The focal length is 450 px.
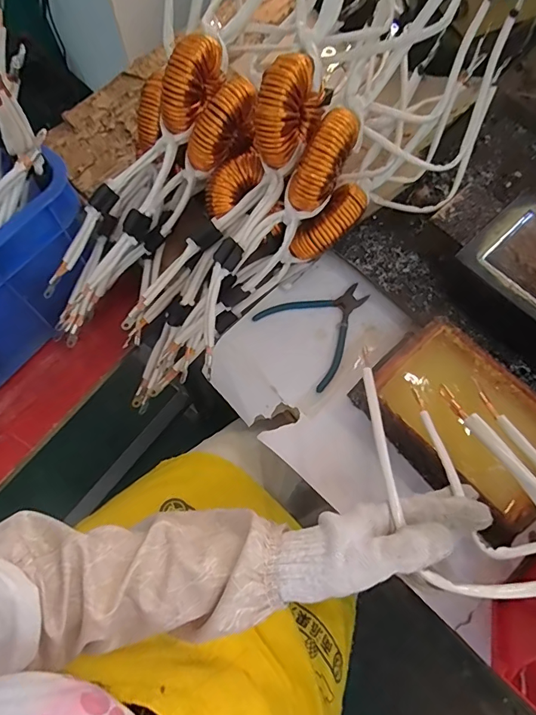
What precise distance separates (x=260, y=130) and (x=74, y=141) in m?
0.397

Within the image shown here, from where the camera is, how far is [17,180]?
473mm

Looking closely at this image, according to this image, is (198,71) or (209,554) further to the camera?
(198,71)

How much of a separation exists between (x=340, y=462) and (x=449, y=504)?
0.164 metres

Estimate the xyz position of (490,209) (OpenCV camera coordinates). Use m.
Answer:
(0.276, -0.183, 0.556)

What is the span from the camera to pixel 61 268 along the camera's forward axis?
56.2 cm

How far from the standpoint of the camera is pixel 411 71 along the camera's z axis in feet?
1.862

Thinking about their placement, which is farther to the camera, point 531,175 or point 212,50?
point 531,175

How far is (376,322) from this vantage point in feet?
1.902

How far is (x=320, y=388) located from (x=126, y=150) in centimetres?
50.5

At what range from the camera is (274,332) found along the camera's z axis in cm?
58.0

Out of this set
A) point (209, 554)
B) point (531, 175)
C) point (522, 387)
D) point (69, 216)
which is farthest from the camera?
point (531, 175)

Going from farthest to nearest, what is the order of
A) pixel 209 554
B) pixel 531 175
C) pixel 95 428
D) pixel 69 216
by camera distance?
pixel 95 428
pixel 531 175
pixel 69 216
pixel 209 554

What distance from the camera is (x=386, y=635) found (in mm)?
1140

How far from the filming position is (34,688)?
0.223m

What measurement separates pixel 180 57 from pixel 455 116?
38.8 centimetres

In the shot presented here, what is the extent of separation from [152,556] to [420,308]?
0.429 m

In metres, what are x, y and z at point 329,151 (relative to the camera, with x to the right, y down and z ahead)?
(0.065, -0.216, 0.470)

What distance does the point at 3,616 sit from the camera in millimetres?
273

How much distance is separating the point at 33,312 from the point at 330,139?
0.424m

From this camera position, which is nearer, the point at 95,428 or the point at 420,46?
the point at 420,46

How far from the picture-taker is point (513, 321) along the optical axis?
1.824 feet

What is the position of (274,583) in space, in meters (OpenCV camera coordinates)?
(0.005, 0.165, 0.328)
